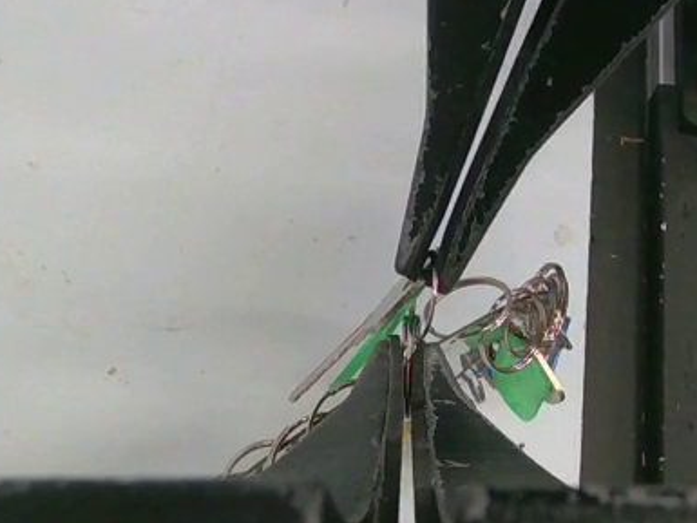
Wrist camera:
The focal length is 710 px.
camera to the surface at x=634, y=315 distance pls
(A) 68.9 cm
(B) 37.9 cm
B
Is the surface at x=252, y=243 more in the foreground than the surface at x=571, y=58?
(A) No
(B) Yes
A
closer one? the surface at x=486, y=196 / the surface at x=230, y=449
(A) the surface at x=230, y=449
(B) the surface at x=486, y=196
B
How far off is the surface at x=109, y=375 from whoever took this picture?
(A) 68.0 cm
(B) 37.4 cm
B
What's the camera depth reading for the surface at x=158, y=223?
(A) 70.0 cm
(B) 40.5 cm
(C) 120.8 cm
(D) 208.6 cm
B
